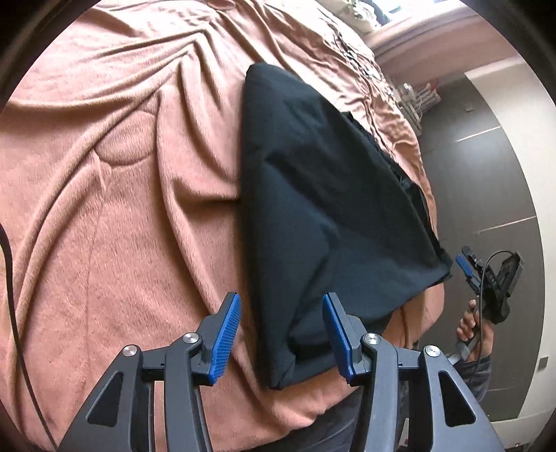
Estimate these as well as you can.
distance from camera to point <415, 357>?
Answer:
6.5 cm
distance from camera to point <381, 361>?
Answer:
6.1 cm
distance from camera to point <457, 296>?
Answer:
105.1 cm
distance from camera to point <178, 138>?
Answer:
14.2 cm
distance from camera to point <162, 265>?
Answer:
12.6 cm
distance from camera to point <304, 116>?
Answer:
18.9 cm
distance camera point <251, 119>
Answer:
16.8 cm
